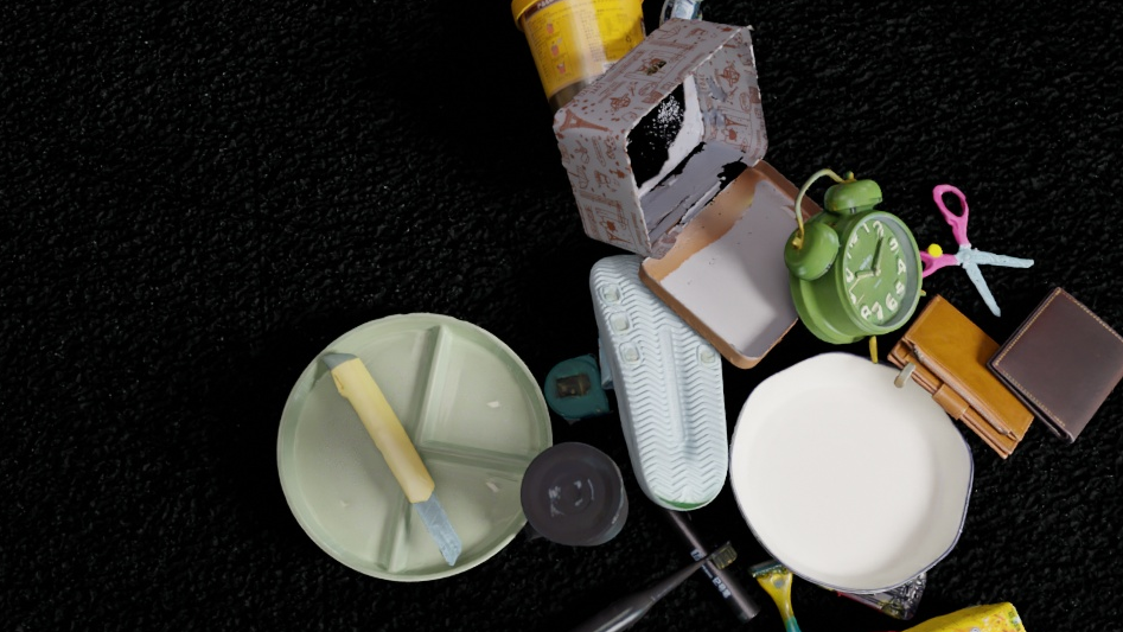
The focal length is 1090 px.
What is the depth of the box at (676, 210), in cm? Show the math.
Opposite edges: (658, 27), (753, 367)
Real span ≈ 30.0 cm
Apparent span = sqrt((753 - 658)^2 + (367 - 27)^2) = 353 px
Distance = focal length * real span / apparent span = 1090 * 30.0 / 353 = 92.6 cm
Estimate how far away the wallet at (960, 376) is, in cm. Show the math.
Opposite edges: (911, 324), (1028, 428)
Real span ≈ 13.3 cm
Apparent span = sqrt((1028 - 911)^2 + (428 - 324)^2) = 157 px
Distance = focal length * real span / apparent span = 1090 * 13.3 / 157 = 92.3 cm
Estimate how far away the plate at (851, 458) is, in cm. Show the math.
Opposite edges: (729, 472), (973, 472)
Real span ≈ 20.5 cm
Apparent span = 973 - 729 = 244 px
Distance = focal length * real span / apparent span = 1090 * 20.5 / 244 = 91.6 cm
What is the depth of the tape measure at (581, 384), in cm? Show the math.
Opposite edges: (565, 359), (582, 419)
Real span ≈ 5.4 cm
Apparent span = sqrt((582 - 565)^2 + (419 - 359)^2) = 62 px
Distance = focal length * real span / apparent span = 1090 * 5.4 / 62 = 94.9 cm
